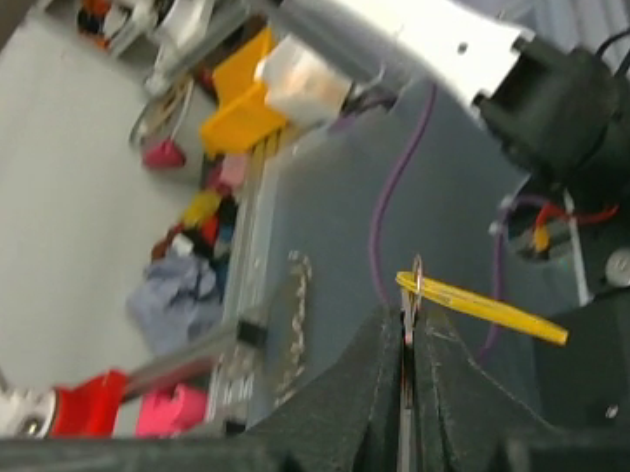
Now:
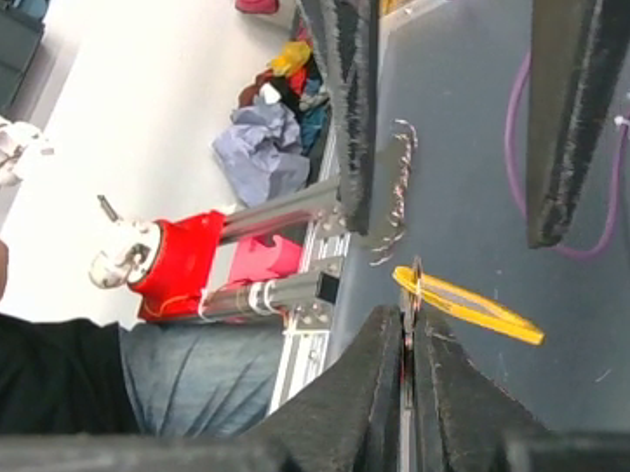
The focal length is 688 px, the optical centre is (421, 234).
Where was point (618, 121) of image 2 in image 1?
[493, 229]
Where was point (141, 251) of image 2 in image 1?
[35, 422]
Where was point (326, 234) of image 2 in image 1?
[230, 378]
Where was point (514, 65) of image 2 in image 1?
[395, 189]
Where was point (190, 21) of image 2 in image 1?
[95, 184]
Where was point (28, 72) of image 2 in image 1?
out of view
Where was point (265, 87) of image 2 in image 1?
[177, 240]
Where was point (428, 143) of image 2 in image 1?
[322, 273]
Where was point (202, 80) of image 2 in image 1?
[111, 240]
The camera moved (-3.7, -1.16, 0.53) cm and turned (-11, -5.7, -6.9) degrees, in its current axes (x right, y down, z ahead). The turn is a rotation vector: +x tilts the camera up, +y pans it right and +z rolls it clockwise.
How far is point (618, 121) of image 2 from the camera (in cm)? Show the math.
In image 1: (493, 229)
Lens distortion: small
Corrected for the turn = (493, 229) rotated by (11, 5.7, 6.9) degrees = (573, 107)
Parallax in x = 573 - 618 = -45 px
Pixels from centre = 573 - 421 = 152 px
Depth = (focal length * move right - pixels from centre * move ahead) / parallax = (688 * (-3.7) - 152 * 0.53) / (-45) = (-2545.6 - 80.56) / (-45) = -2626.16 / (-45) = 58.4 cm
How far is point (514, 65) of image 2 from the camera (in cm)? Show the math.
In image 1: (395, 189)
Lens distortion: small
Corrected for the turn = (395, 189) rotated by (11, 5.7, 6.9) degrees = (478, 54)
Parallax in x = 478 - 514 = -36 px
Pixels from centre = 478 - 421 = 57 px
Depth = (focal length * move right - pixels from centre * move ahead) / parallax = (688 * (-3.7) - 57 * 0.53) / (-36) = (-2545.6 - 30.21) / (-36) = -2575.81 / (-36) = 71.6 cm
